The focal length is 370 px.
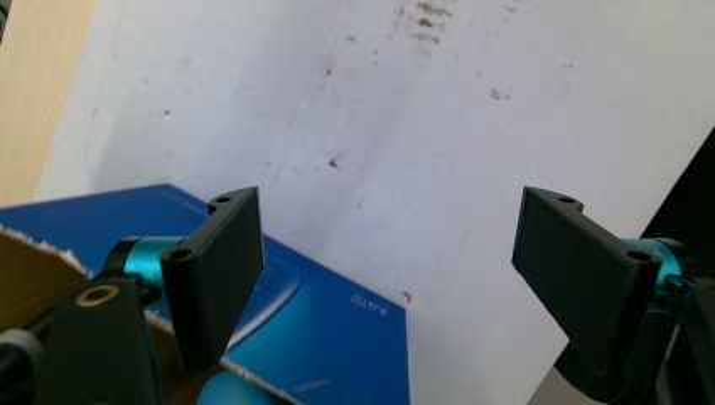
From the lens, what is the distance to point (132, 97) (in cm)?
32.5

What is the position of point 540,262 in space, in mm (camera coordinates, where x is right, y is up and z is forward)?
(47, -15, 93)

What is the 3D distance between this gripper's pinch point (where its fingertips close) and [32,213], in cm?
20.4

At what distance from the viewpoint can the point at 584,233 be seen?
0.076 meters

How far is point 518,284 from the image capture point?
322 millimetres

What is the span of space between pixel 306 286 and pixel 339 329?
5.0cm

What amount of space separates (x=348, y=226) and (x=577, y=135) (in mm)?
205

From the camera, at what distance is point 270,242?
1.071ft

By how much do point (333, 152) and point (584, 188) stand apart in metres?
0.213

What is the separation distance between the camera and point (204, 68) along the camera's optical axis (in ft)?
1.033

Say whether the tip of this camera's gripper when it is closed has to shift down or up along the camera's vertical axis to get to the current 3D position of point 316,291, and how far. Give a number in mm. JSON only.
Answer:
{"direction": "down", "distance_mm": 61}

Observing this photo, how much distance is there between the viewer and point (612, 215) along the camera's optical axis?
12.01 inches

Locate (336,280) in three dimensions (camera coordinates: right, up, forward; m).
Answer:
(-0.018, -0.068, 0.318)

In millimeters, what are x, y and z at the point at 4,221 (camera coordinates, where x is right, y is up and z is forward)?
(-174, -10, 179)

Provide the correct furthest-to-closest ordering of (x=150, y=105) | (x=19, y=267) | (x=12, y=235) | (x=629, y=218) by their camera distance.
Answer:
(x=150, y=105) > (x=629, y=218) > (x=19, y=267) > (x=12, y=235)

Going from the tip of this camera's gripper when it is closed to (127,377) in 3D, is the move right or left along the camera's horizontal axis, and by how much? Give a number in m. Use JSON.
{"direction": "left", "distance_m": 0.039}

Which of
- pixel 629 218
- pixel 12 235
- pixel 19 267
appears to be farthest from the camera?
pixel 629 218

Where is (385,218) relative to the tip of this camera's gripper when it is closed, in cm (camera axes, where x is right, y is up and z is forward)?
(1.5, -0.7, 20.9)

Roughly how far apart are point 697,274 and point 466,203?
246 millimetres

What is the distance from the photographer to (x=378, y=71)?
0.992 feet

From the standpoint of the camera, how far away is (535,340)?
329 mm

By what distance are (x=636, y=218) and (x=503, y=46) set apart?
182mm

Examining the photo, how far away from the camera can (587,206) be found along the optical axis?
1.003 ft

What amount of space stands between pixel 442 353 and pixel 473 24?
0.938ft

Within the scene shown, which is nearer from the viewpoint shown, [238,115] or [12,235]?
[12,235]

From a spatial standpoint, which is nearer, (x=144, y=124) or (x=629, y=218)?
(x=629, y=218)

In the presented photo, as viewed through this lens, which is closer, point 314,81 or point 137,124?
point 314,81
